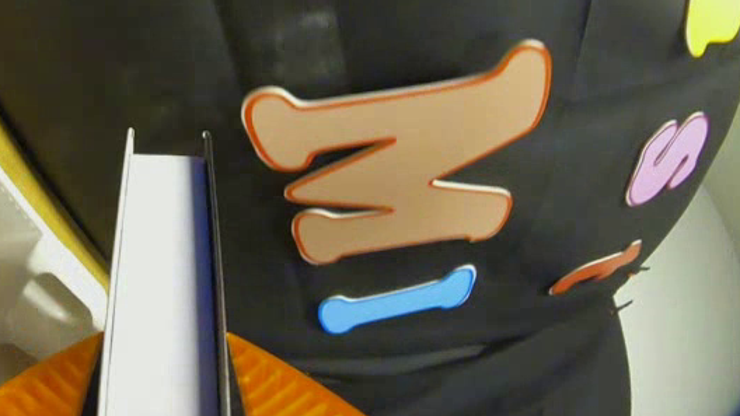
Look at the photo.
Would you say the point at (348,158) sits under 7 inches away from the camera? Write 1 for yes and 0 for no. 0
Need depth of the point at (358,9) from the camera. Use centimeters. 30.5 centimeters
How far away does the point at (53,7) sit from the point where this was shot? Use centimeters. 24.8 centimeters
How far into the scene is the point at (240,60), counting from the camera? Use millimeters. 319 millimeters
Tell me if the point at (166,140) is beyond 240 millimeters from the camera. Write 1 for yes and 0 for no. 1
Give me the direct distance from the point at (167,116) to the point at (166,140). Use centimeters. 2.9 centimeters
